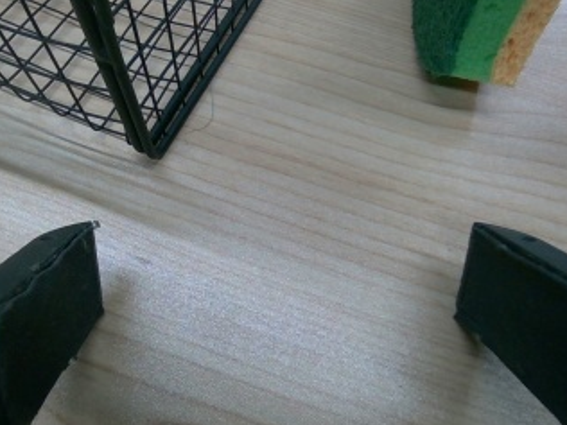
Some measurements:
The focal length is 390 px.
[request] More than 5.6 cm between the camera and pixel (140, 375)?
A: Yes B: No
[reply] A
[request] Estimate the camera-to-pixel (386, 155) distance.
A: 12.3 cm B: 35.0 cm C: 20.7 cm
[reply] A
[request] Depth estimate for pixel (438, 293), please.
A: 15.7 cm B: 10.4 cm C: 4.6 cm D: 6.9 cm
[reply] B
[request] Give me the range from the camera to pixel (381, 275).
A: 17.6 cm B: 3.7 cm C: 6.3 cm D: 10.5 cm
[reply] D
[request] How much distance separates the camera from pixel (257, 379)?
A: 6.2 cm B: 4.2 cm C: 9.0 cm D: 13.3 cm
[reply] C
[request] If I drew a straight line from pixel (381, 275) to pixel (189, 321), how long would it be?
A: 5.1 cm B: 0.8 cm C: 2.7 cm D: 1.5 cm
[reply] A
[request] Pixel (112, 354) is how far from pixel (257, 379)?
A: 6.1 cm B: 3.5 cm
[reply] B
